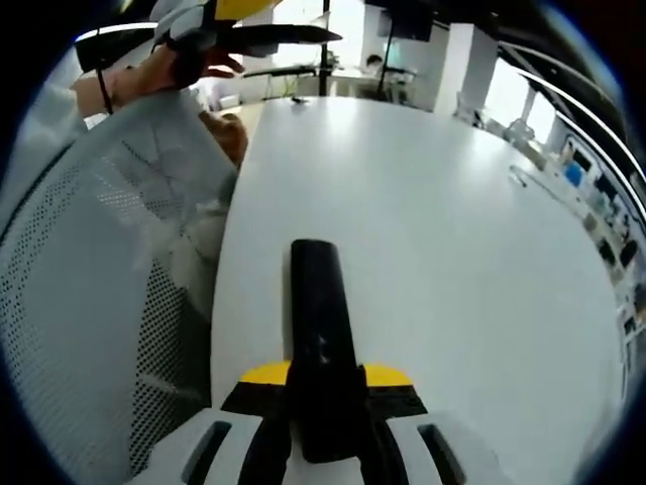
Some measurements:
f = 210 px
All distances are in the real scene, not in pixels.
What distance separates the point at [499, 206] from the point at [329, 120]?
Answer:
~14.6 in.
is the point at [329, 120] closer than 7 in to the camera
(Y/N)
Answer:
N.
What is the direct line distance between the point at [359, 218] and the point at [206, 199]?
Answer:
~6.7 in.
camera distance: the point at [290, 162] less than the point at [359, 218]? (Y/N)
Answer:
N.
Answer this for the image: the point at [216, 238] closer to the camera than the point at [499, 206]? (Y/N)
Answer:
Y.
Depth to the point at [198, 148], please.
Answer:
~7.3 in.
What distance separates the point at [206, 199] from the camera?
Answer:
~8.2 in.
